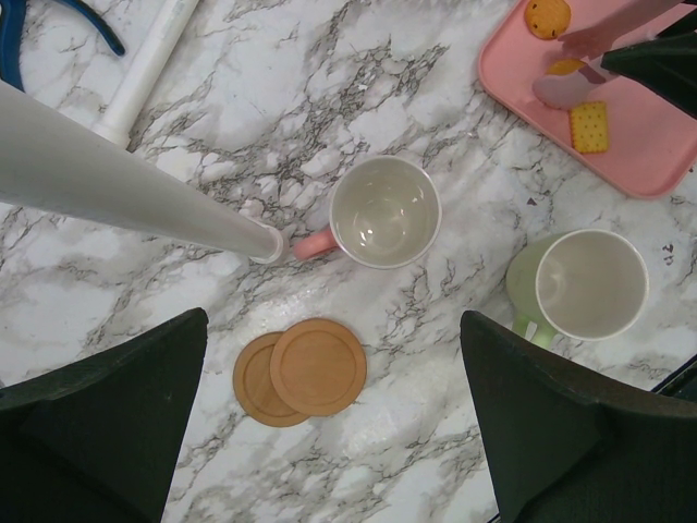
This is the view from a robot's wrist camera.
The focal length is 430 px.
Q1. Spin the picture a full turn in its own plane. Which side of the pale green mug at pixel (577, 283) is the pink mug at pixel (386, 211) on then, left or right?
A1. left

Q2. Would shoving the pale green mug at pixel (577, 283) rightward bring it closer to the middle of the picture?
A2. no

